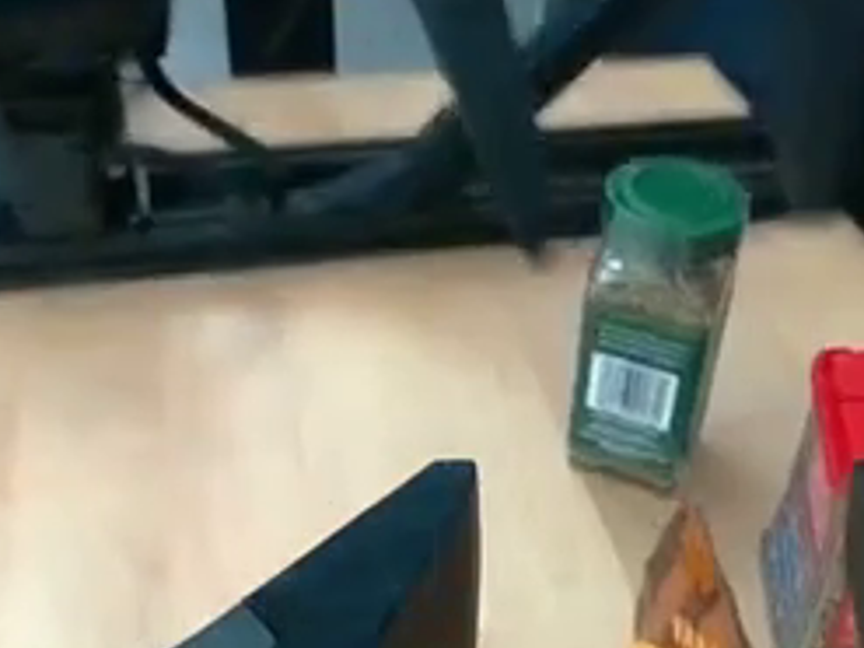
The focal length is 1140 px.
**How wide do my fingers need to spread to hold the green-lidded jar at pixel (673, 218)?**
4.3 cm

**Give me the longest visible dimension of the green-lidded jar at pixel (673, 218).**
10.8 cm

